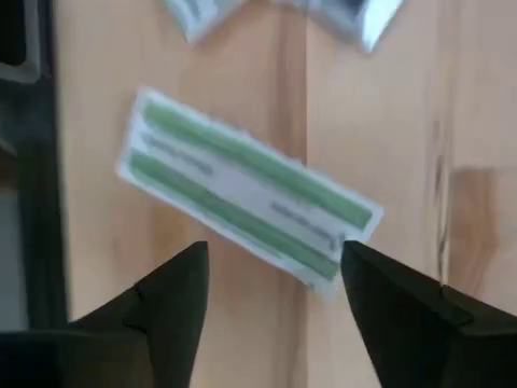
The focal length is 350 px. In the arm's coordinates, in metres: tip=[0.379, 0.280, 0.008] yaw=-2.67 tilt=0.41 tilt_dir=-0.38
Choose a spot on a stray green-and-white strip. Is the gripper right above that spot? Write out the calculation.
Stray green-and-white strip: at (247, 202)
Going straight down, the gripper lands at: (284, 247)
Error right in the image: about -0.013 m
Error up in the image: about 0.014 m
Image right, in the arm's axes = (cos(yaw), sin(yaw)) = (cos(-2.67), sin(-2.67)) = (-0.891, -0.454)
Image up, in the arm's axes = (-sin(yaw), cos(yaw)) = (0.454, -0.891)
Move = error right * image right + error up * image up = -0.013 * (-0.891, -0.454) + 0.014 * (0.454, -0.891) = (0.018, -0.007) m
Target = tip + move = (0.379, 0.280) + (0.018, -0.007) = (0.397, 0.273) m
Distance to move = sqrt(0.018^2 + (-0.007)^2) = 0.019 m
Lined up (within 0.02 m)? 0.019 < 0.02, so yes
